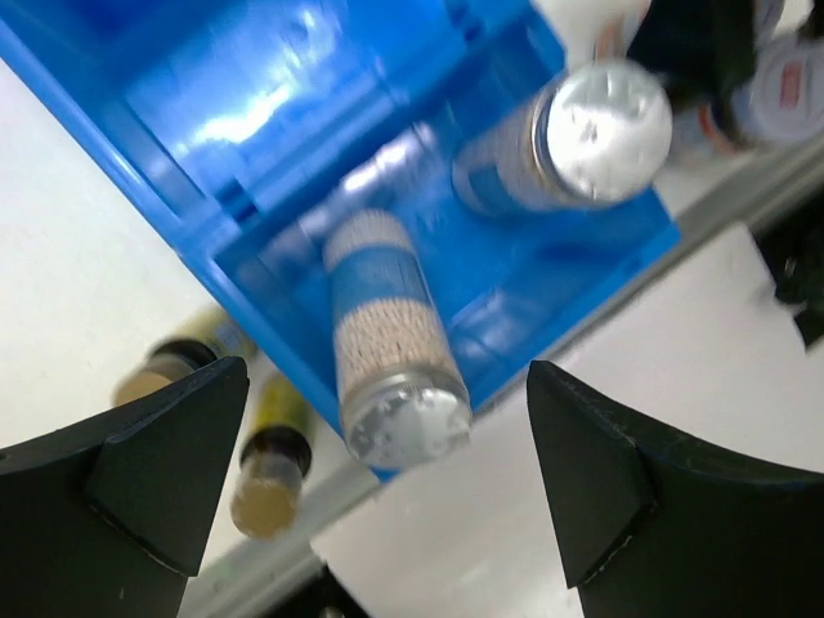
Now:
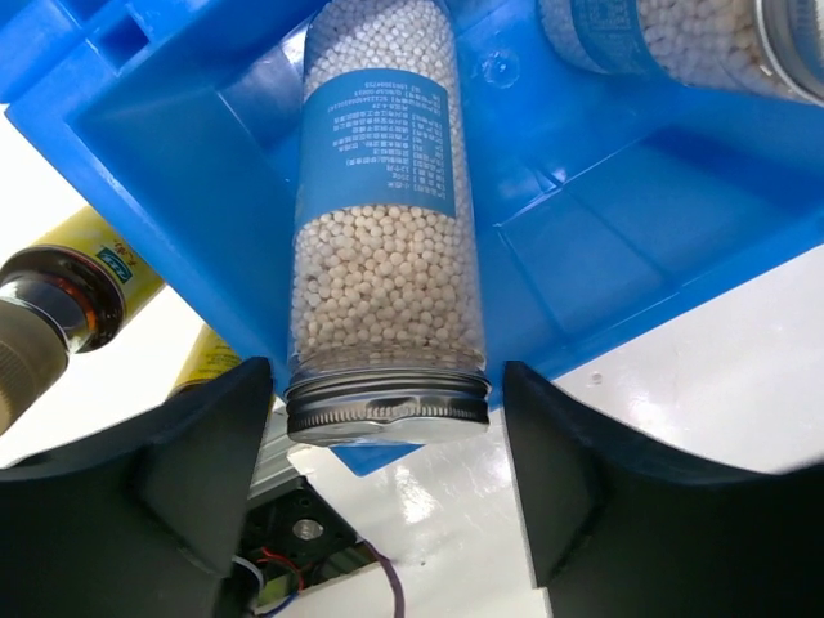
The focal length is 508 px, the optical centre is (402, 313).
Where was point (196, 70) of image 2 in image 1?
[261, 237]
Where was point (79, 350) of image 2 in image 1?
hidden
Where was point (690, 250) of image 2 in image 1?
[566, 297]
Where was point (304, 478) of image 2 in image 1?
[326, 566]
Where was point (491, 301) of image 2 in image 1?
[458, 359]
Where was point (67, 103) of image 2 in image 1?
[216, 250]
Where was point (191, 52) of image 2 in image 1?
[270, 223]
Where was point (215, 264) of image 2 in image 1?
[289, 337]
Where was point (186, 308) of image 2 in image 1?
hidden
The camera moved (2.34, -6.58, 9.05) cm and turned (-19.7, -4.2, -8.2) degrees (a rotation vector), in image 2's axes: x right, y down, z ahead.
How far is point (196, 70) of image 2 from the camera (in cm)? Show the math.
Match in image 1: (261, 237)
Lens distortion: small
Corrected for the turn = (261, 237) rotated by (19.7, 4.2, 8.2) degrees = (312, 24)
Disparity in x = 312 - 196 = 116 px
Pixels from centre = 312 - 402 = -90 px
Depth = (focal length * move right - pixels from centre * move ahead) / disparity = (508 * 2.34 - (-90) * 9.05) / 116 = (1188.72 - (-814.5)) / 116 = 2003.22 / 116 = 17.3 cm
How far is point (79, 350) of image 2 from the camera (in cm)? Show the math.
Match in image 1: hidden, so can't triangulate
Depth by eye ~ 15.5 cm
